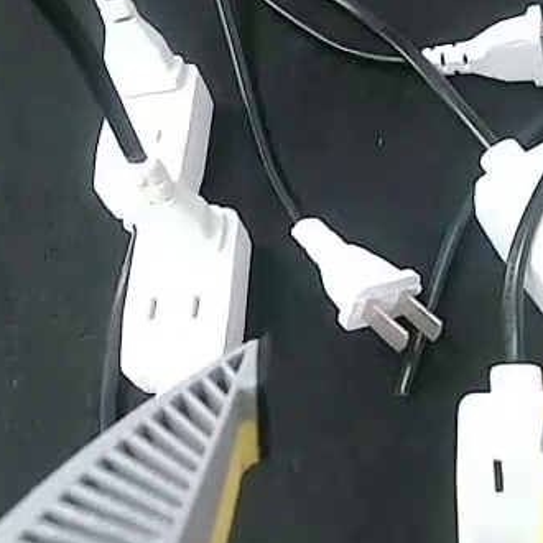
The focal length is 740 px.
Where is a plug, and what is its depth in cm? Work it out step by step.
Position in the image: (374, 293)
Edges: (341, 326), (379, 257)
Size in the image = √((379 - 341)² + (326 - 257)²) = 79 px
True size ≈ 2.1 cm
Depth = focal length × true size / size in the image = 740 × 2.1 / 79 = 19.7 cm
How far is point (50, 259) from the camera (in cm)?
23.5
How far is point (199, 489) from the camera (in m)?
0.092
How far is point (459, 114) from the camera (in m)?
0.228
